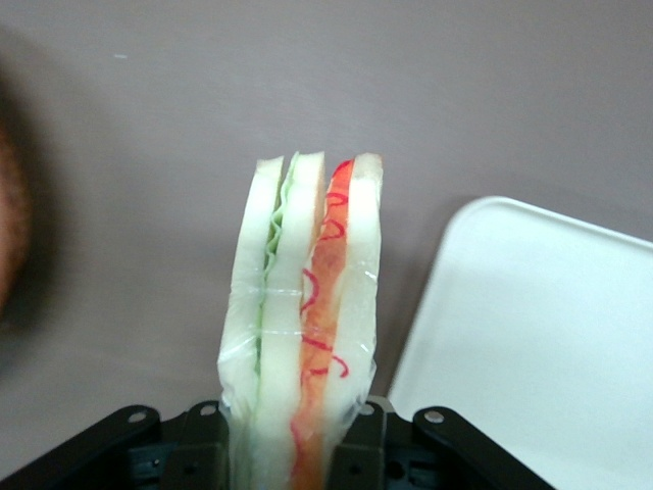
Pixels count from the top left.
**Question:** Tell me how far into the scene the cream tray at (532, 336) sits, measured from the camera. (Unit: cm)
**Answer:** ~28 cm

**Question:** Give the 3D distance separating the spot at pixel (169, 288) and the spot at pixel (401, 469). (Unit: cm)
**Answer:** ~23 cm

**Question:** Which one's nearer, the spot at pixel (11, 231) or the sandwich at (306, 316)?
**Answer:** The sandwich at (306, 316)

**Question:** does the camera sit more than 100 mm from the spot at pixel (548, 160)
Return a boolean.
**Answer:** True

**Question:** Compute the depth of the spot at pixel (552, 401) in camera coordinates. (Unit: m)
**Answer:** ~0.29 m

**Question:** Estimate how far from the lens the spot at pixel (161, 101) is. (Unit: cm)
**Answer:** ~27 cm

